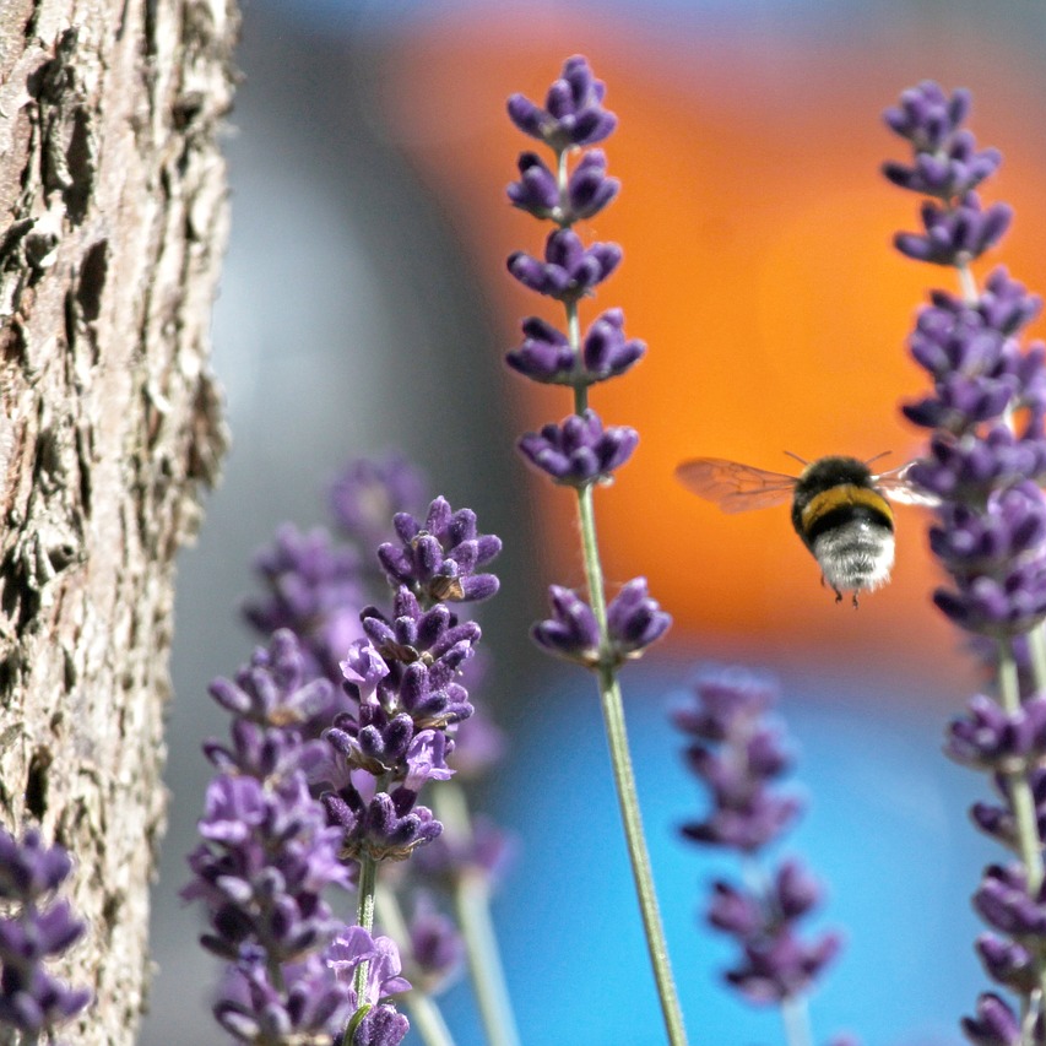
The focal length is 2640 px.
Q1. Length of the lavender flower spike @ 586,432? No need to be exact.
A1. 12 centimetres

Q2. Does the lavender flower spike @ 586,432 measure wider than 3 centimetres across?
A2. no

